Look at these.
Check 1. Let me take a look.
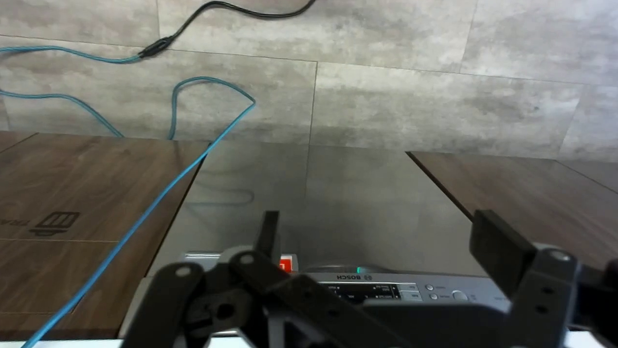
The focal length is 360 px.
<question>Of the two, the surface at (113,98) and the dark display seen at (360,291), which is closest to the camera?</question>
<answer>The dark display seen at (360,291).</answer>
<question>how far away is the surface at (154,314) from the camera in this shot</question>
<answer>9.0 centimetres.</answer>
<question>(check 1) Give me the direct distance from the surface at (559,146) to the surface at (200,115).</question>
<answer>121.0 centimetres.</answer>
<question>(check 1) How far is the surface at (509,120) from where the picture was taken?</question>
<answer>117.5 centimetres.</answer>
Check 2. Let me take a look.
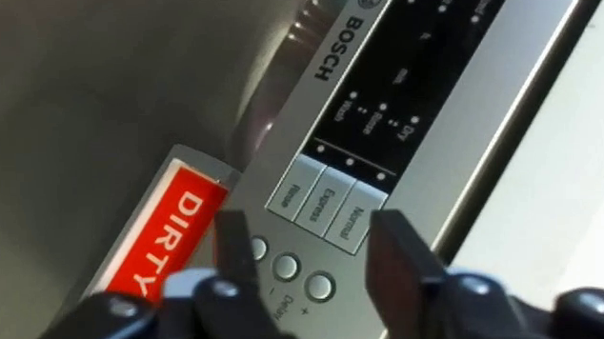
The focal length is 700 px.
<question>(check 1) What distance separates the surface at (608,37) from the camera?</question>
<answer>109.4 centimetres.</answer>
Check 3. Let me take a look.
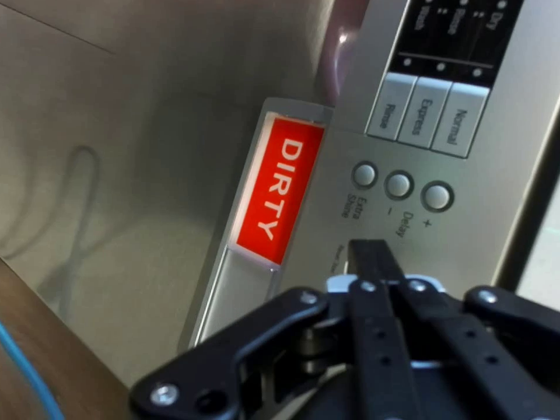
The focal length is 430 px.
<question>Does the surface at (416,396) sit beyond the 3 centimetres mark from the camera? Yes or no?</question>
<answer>Yes.</answer>
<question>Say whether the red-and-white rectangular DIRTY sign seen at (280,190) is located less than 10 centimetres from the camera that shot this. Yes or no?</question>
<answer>No.</answer>
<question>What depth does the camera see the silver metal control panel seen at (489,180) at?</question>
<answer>16.9 centimetres.</answer>
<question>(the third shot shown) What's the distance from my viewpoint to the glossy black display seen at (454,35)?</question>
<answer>18.3 centimetres.</answer>
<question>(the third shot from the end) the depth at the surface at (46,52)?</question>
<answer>101.7 centimetres.</answer>
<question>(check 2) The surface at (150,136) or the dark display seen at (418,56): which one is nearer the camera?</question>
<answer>The dark display seen at (418,56).</answer>
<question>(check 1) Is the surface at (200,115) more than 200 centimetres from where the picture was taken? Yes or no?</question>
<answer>No.</answer>
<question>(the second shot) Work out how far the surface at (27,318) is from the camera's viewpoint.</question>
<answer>37.7 centimetres.</answer>
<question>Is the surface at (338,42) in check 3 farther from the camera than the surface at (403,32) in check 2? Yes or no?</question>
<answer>No.</answer>
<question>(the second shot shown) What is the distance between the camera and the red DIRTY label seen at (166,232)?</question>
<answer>34.8 centimetres.</answer>
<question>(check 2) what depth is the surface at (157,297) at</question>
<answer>33.3 centimetres.</answer>
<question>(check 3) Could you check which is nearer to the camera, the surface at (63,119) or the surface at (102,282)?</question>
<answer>The surface at (102,282).</answer>
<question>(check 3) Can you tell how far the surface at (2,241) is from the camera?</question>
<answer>47.8 centimetres.</answer>
